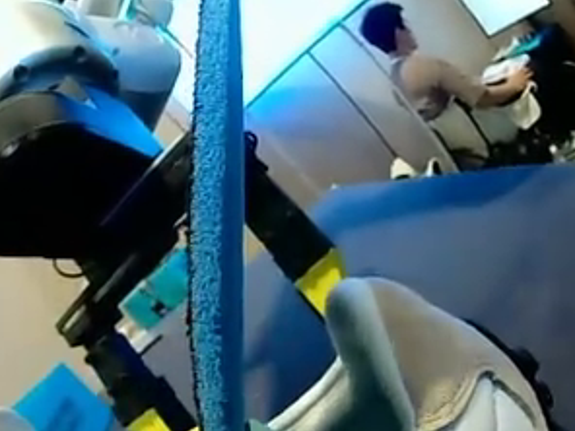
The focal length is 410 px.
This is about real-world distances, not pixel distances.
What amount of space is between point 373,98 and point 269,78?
0.546 m

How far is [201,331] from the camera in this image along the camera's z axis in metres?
0.071

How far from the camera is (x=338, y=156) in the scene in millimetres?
2104

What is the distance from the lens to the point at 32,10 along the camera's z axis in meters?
0.194

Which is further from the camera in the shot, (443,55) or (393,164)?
(443,55)

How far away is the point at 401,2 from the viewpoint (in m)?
2.180

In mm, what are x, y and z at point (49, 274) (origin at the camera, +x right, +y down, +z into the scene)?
(-1552, 360, 2352)

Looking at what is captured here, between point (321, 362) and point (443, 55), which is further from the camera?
point (443, 55)

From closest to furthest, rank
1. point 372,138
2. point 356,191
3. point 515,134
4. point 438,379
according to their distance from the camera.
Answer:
point 438,379, point 356,191, point 515,134, point 372,138

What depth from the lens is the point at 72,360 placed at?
2321 millimetres

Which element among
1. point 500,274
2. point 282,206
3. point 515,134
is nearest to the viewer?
point 282,206

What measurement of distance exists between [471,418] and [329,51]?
80.03 inches

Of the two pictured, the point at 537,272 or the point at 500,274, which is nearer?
the point at 537,272

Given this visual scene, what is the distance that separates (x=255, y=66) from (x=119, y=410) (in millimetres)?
1840

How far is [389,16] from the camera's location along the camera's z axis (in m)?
1.776

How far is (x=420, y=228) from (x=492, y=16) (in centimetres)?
228.5

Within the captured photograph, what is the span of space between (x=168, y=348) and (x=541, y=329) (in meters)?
0.759

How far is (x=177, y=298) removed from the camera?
1.625 metres

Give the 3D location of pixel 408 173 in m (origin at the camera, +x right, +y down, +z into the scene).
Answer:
(0.563, -0.200, 1.844)

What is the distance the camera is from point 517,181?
35.4 centimetres

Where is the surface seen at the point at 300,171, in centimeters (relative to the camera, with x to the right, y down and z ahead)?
(6.7, -22.5, 211.4)

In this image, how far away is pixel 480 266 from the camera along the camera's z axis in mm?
290

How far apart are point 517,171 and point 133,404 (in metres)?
0.391
